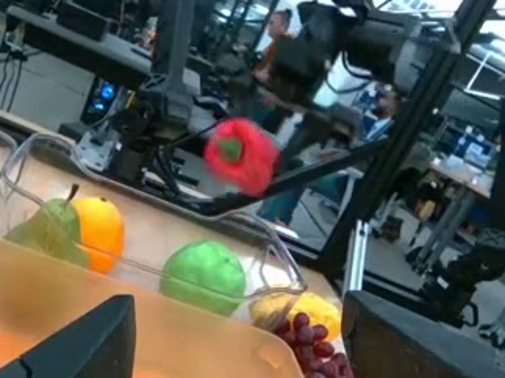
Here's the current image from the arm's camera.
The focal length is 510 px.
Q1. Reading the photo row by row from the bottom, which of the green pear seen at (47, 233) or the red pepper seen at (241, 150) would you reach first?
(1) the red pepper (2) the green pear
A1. 2

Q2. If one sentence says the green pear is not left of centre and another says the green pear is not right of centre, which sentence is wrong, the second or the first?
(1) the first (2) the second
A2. 1

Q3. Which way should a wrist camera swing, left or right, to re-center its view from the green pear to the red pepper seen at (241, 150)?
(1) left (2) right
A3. 2

